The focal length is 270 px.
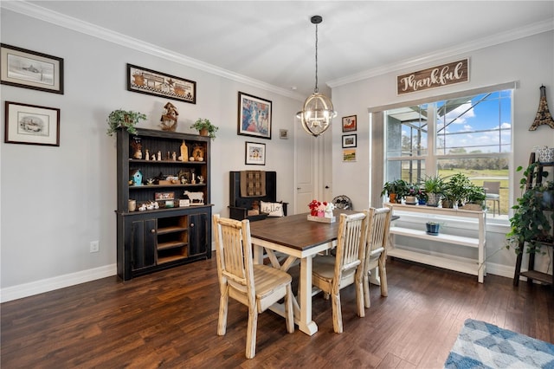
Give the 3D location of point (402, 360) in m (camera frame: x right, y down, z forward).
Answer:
(0.83, 1.17, 1.77)

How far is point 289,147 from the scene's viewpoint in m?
5.49

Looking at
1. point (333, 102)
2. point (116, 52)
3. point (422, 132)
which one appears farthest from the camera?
point (333, 102)

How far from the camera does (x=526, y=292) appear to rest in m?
2.78

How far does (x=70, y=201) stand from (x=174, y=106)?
1.74m

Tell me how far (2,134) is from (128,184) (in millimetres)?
1156

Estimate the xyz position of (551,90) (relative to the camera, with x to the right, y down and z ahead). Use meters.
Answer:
(3.02, -1.03, 2.93)

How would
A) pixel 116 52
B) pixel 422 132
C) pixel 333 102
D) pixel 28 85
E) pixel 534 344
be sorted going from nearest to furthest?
pixel 534 344, pixel 28 85, pixel 116 52, pixel 422 132, pixel 333 102

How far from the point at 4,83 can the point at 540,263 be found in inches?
232

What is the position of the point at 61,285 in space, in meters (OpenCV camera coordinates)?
(-2.33, 1.09, 2.87)

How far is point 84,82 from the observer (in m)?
3.02

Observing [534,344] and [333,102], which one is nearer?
[534,344]

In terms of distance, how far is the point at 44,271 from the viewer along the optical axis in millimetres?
2797

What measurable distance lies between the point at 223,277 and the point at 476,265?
10.4 ft

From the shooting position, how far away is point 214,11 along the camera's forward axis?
9.02ft

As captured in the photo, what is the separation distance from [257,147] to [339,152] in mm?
1491

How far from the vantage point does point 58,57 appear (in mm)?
2844

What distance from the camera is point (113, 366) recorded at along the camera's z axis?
5.60ft

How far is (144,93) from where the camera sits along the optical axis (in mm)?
3502

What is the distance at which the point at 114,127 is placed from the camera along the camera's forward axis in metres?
3.07

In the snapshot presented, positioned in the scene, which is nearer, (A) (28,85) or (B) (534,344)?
(B) (534,344)

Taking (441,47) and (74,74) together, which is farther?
(441,47)

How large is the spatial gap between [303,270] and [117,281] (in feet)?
7.60
